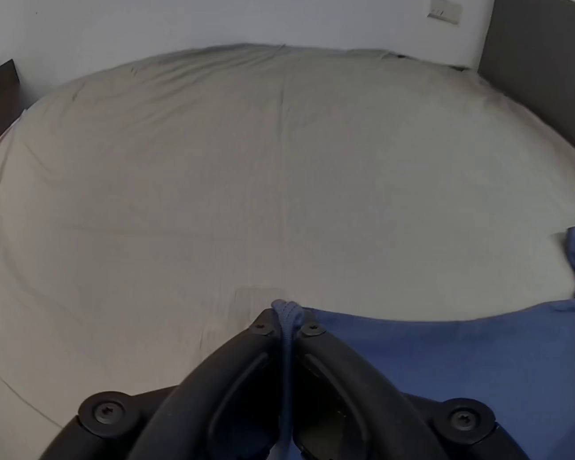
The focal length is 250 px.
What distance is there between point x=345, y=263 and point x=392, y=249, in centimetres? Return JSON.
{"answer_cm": 5.5}
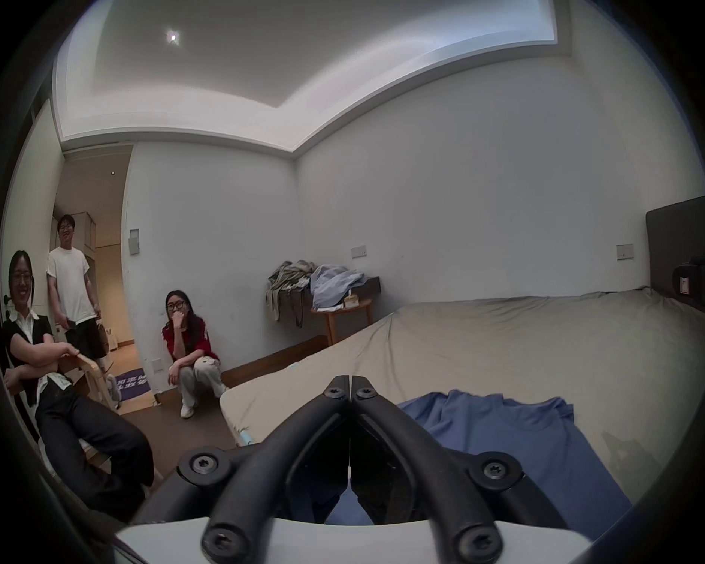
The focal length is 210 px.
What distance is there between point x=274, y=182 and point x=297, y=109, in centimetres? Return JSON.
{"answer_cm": 86.7}
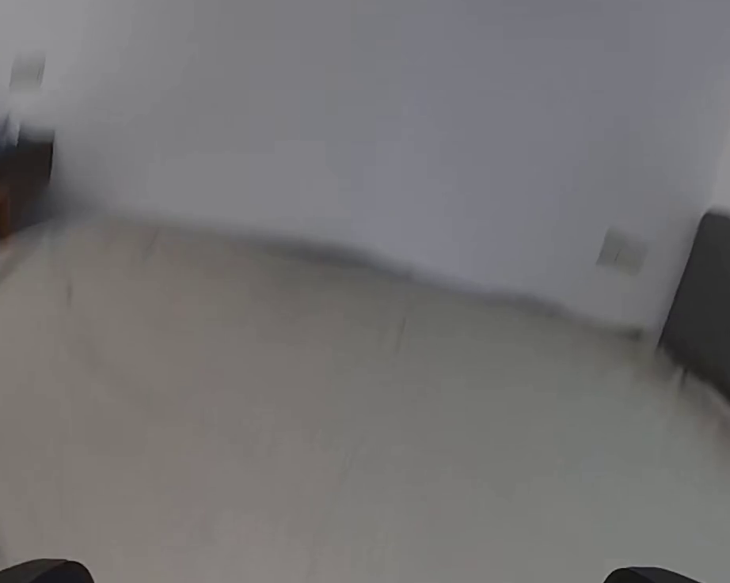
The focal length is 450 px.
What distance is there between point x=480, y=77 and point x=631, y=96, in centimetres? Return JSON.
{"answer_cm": 49.6}
